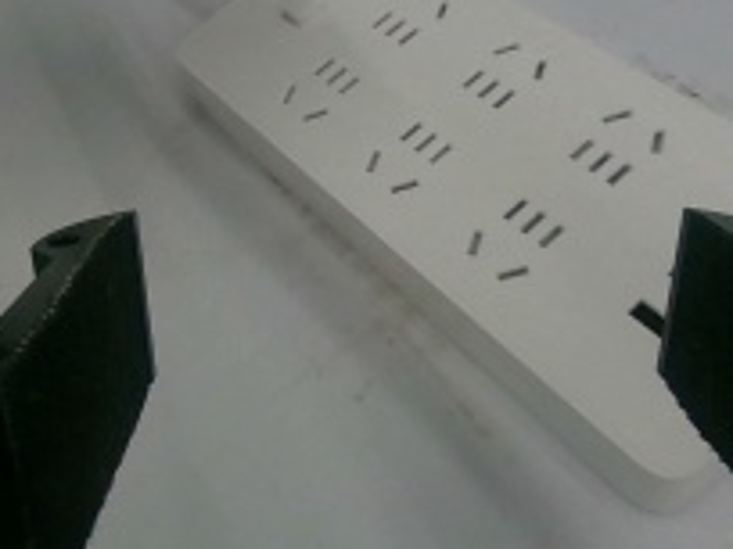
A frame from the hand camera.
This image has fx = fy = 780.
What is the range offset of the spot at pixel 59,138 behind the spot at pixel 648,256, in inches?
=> 4.6
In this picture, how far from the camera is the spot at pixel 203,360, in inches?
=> 9.5
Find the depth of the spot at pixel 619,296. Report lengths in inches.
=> 7.4
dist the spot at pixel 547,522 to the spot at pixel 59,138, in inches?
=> 9.2
